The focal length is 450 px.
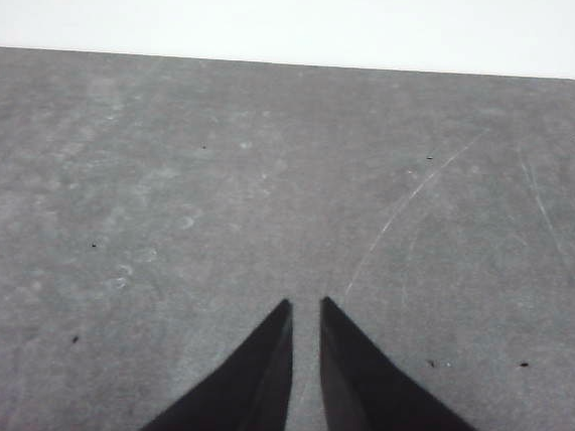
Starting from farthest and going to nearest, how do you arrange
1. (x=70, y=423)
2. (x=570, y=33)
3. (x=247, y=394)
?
1. (x=570, y=33)
2. (x=70, y=423)
3. (x=247, y=394)

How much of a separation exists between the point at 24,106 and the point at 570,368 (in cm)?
55.9

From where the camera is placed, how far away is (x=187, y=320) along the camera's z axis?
27.3cm

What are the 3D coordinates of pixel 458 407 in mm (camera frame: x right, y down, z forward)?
(88, 99, 234)

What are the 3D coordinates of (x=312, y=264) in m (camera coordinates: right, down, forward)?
(0.018, 0.034, 0.319)

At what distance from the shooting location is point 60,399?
22.9cm

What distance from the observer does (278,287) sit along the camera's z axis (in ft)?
0.981

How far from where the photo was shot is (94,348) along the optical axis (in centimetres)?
25.5

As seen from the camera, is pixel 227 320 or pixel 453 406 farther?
pixel 227 320

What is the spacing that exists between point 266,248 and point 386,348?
11.3 cm

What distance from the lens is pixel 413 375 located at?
249 mm

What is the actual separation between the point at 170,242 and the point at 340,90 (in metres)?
0.370

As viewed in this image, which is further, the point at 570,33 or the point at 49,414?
the point at 570,33

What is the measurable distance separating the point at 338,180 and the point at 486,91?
1.152 feet

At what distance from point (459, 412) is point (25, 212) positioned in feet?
1.070

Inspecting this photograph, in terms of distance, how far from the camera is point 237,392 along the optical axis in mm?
79

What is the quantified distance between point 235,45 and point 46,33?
27.3 centimetres

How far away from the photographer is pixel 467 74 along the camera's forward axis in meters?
0.679

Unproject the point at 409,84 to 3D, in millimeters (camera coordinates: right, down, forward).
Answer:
(175, -189, 642)

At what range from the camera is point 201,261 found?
0.317m

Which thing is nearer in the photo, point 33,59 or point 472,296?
point 472,296

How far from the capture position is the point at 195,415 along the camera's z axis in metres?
0.073

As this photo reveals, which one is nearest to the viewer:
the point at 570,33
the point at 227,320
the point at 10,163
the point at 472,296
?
the point at 227,320
